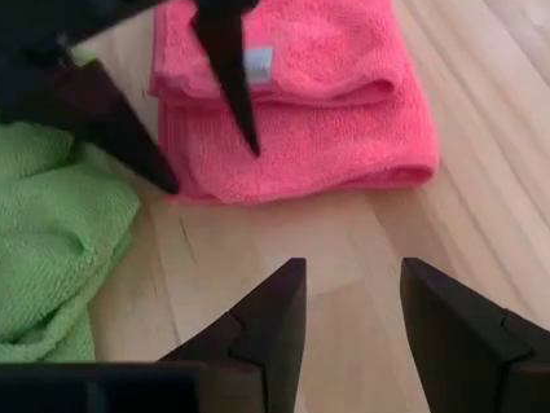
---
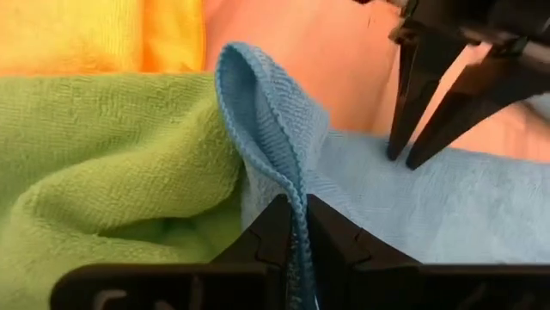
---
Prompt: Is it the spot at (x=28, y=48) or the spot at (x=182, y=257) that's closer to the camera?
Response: The spot at (x=182, y=257).

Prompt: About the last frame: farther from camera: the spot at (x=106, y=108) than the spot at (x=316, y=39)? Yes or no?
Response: No.

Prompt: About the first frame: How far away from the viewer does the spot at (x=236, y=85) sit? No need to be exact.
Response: 0.18 m.

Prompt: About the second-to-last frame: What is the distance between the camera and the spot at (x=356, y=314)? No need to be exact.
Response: 0.20 m.

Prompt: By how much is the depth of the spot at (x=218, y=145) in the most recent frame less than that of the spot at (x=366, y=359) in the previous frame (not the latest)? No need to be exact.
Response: 0.07 m.

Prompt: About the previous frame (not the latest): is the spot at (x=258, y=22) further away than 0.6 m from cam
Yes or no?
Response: No.

